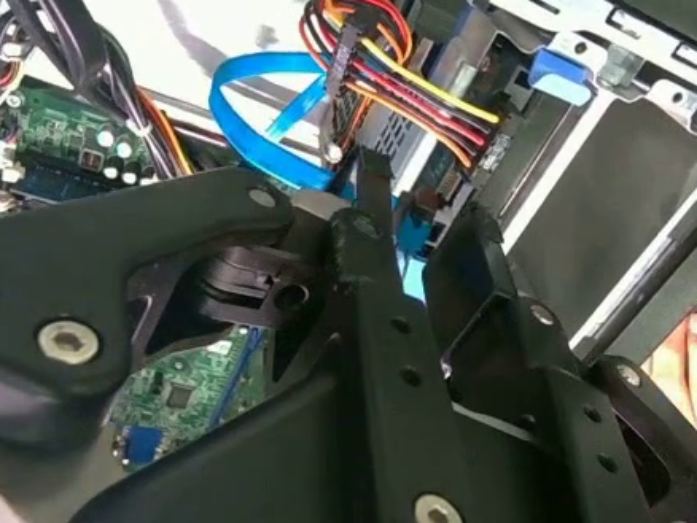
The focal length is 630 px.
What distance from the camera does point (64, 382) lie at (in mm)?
63

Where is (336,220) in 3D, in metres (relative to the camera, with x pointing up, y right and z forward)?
(0.008, -0.002, 0.118)

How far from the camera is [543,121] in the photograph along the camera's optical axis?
184 millimetres

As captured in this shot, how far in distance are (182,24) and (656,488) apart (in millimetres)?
285

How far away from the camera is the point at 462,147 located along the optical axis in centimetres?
18.2

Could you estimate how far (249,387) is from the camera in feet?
1.264

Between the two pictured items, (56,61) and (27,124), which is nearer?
(56,61)

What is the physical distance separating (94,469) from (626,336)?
188 millimetres

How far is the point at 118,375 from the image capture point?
0.067 metres

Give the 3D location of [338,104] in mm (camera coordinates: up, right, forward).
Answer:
(72, -5, 288)

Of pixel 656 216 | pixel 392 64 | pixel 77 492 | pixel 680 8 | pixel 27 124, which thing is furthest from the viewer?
pixel 27 124

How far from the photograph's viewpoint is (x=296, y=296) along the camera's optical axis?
11.6 cm

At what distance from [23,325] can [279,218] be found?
5.0cm

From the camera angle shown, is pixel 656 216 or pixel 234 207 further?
pixel 656 216

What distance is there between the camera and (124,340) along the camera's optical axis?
0.071 meters

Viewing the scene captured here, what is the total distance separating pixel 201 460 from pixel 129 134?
0.925 feet

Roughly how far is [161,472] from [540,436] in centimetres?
5.6

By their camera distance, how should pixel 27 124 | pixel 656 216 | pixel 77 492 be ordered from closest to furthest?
pixel 77 492 < pixel 656 216 < pixel 27 124

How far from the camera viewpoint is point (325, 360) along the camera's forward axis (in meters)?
0.093

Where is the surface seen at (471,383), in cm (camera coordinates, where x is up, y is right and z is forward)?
(-2.3, 2.4, 12.1)

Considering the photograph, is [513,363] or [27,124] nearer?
[513,363]

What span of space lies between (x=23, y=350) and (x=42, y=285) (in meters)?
0.010

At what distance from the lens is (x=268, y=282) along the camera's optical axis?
0.366 feet
